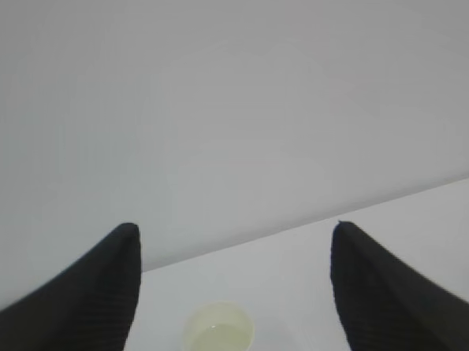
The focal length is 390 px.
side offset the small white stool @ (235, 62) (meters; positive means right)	Not in frame.
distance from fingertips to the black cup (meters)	Can't see any black cup.
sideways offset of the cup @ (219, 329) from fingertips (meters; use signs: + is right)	-0.013
